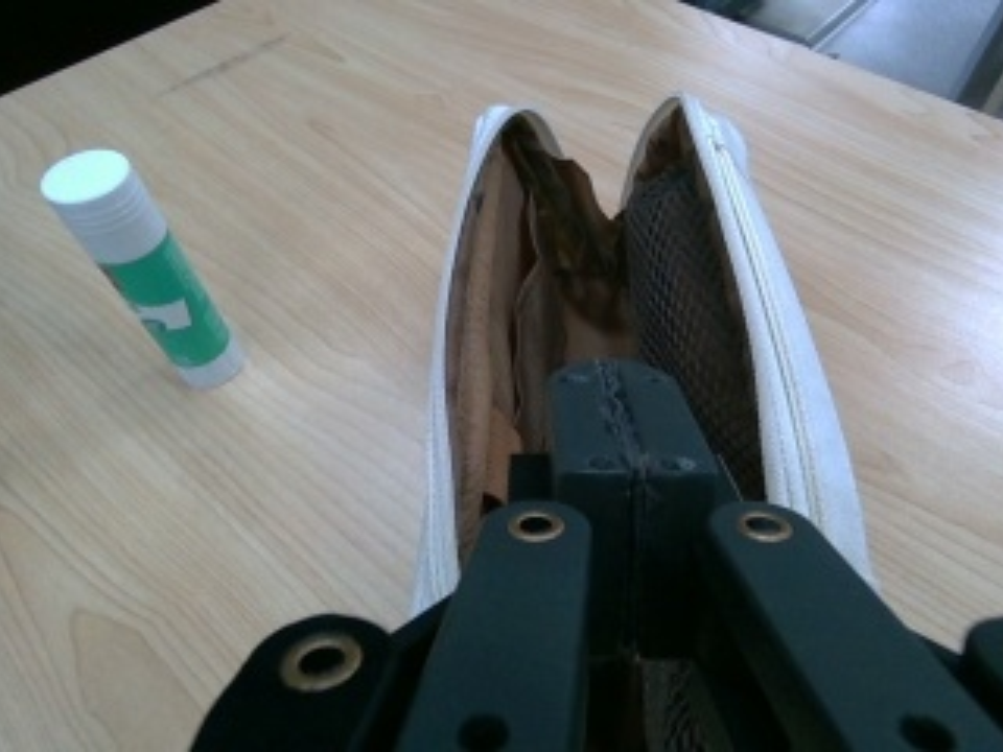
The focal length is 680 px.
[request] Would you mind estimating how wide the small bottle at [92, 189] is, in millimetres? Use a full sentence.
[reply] Edge to edge, the small bottle at [92, 189] spans 24 millimetres.
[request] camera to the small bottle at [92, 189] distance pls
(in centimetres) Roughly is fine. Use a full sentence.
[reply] Relative to the camera, the small bottle at [92, 189] sits at a depth of 20 centimetres.
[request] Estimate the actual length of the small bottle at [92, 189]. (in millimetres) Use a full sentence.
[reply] The object referred to as the small bottle at [92, 189] is roughly 94 millimetres long.
